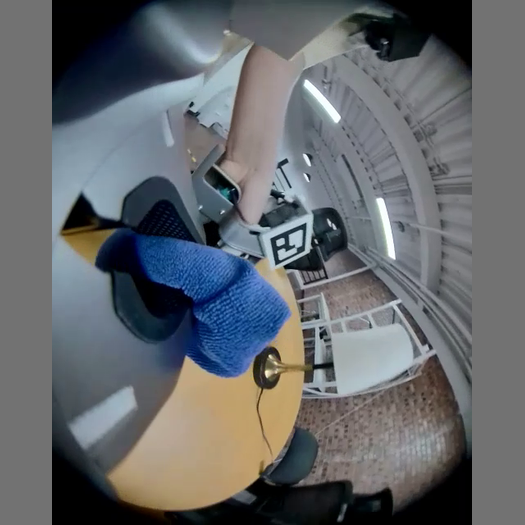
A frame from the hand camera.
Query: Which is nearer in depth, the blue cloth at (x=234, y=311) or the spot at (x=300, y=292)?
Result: The blue cloth at (x=234, y=311)
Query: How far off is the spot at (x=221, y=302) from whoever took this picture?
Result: 0.06 m
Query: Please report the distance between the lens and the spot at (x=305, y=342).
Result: 2.17 m
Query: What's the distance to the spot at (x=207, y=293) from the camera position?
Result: 0.07 m
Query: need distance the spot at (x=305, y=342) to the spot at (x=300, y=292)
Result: 1.75 m
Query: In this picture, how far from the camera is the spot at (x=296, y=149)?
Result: 3.63 m
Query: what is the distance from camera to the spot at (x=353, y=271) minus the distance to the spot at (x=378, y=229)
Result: 0.76 m
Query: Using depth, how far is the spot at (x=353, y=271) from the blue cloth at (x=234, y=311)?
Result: 4.14 m
